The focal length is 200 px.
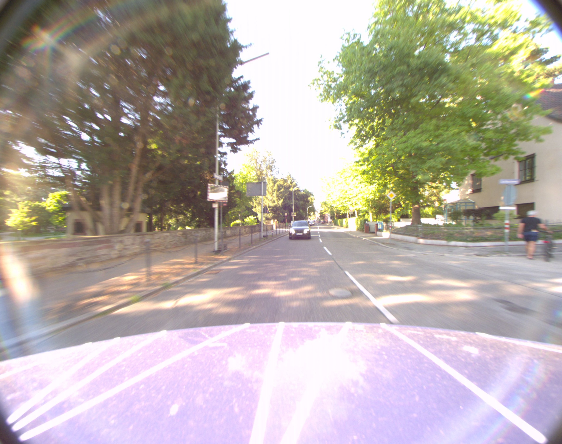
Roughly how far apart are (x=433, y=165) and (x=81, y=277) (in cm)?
1401

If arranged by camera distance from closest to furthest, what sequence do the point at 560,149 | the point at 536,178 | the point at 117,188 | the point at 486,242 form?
the point at 117,188
the point at 486,242
the point at 560,149
the point at 536,178

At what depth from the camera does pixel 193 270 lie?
6553 millimetres

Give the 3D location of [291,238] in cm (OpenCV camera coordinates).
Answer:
(88, 132, 1785)

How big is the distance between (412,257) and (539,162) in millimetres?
12464

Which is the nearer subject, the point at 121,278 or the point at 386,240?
the point at 121,278

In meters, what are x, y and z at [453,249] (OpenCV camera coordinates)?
(8.85, 1.31, 10.22)

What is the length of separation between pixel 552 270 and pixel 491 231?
4.73 meters

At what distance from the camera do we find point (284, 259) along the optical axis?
8.74m

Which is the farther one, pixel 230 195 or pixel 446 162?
pixel 230 195

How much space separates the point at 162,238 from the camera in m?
9.76

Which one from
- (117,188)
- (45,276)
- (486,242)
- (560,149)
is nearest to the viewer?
(45,276)

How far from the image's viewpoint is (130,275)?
5959 millimetres

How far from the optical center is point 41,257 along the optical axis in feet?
18.1

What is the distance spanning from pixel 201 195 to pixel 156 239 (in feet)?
23.7

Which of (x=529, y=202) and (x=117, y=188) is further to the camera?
(x=529, y=202)

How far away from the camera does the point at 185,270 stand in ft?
21.6

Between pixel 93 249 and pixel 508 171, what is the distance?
990 inches

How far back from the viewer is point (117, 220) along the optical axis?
8.44 meters

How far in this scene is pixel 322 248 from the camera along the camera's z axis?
11516 millimetres

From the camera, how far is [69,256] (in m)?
6.15

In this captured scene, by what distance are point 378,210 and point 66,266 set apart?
2795 centimetres

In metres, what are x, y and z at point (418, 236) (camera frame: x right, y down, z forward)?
(8.49, 0.75, 12.25)
